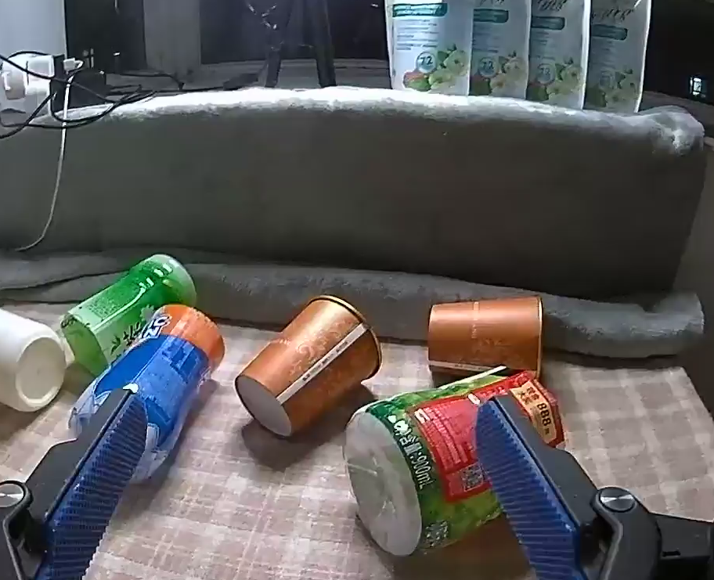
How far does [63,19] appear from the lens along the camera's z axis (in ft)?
2.039

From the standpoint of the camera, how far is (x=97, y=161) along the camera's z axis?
41.7cm

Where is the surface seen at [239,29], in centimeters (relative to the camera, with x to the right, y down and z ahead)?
(-28.1, -65.2, 105.7)

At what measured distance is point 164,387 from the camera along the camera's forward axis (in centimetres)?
27.0

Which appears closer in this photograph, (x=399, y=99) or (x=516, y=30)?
(x=399, y=99)

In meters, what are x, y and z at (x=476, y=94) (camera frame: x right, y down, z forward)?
(0.128, -0.201, 0.463)

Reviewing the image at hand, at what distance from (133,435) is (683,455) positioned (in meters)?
0.350

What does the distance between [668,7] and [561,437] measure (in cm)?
121.9

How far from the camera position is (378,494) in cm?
22.5

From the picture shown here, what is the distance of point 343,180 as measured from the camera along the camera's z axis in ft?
1.318

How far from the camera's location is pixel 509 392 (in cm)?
23.7

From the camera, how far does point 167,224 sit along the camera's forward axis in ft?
1.449

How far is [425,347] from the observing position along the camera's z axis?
405mm

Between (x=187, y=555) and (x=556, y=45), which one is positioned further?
(x=556, y=45)

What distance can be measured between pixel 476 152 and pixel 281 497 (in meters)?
0.295

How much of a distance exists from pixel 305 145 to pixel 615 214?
27.9cm

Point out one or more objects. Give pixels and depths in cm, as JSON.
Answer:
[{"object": "brown cup", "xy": [311, 373], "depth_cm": 29.7}, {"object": "power strip", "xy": [30, 76], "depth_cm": 40.4}, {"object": "labelled cup", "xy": [430, 464], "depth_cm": 19.6}, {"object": "rolled grey blanket", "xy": [328, 198], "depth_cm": 41.0}]

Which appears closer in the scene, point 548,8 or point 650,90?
point 548,8
